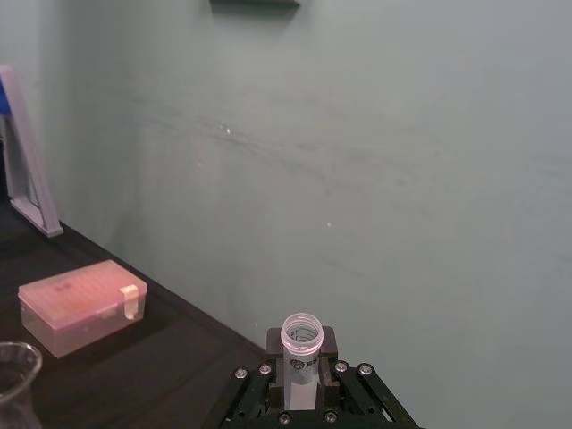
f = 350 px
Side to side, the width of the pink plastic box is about 92mm.
